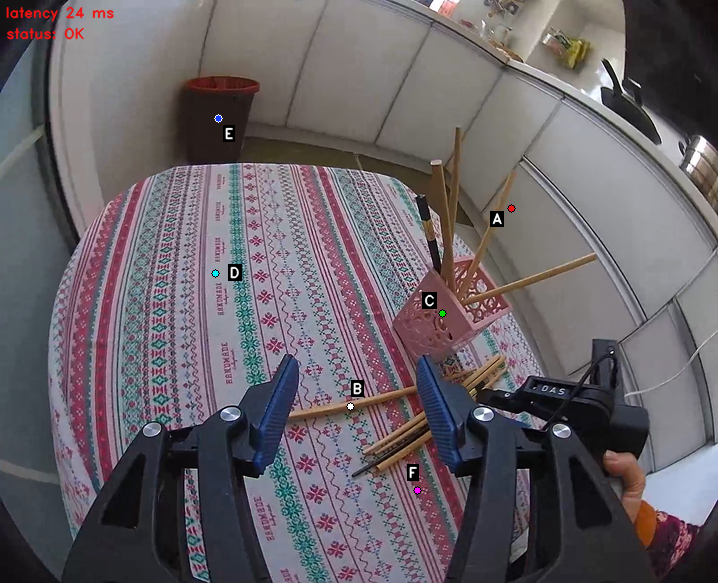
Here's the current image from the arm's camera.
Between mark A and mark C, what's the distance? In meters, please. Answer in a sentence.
Measured point to point, mark A and mark C are 0.889m apart.
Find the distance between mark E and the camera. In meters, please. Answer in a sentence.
The photo places mark E at a depth of 0.632m.
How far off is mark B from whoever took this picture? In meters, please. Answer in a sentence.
From where the picture was taken, mark B is about 0.242m away.
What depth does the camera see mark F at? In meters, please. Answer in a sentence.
Mark F has a depth from the camera of 0.211m.
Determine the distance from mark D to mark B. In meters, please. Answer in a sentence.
The straight-line distance between mark D and mark B is 0.200m.
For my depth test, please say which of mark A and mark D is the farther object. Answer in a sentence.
When mark A and mark D are compared by camera distance, the farther is mark A.
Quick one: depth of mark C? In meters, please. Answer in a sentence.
In this image, the depth of mark C is roughly 0.247m.
